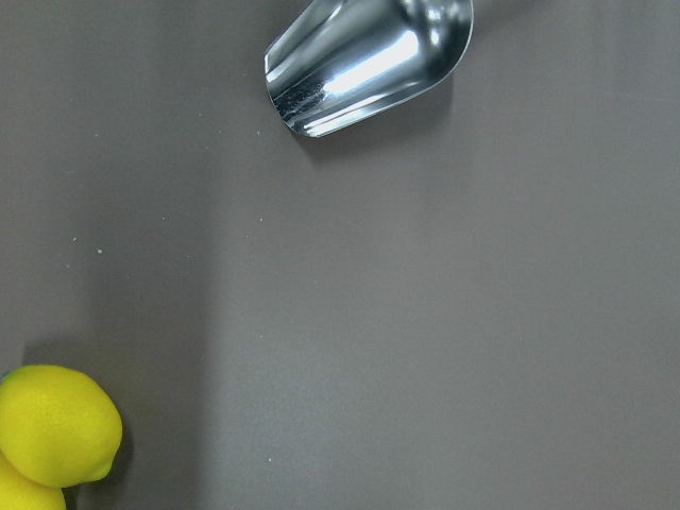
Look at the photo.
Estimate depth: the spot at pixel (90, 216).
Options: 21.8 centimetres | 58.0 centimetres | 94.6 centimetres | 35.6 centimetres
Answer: 35.6 centimetres
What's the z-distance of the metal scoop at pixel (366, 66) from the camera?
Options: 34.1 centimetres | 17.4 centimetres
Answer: 34.1 centimetres
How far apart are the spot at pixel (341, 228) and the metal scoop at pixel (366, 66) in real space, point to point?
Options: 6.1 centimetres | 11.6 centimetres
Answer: 11.6 centimetres
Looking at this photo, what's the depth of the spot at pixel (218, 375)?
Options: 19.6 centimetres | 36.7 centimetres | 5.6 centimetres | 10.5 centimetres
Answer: 36.7 centimetres
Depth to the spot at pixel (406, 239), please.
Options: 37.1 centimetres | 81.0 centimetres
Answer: 37.1 centimetres
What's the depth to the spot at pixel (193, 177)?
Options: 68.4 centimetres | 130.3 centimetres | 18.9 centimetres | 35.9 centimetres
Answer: 35.9 centimetres
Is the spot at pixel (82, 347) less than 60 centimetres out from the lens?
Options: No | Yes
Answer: Yes
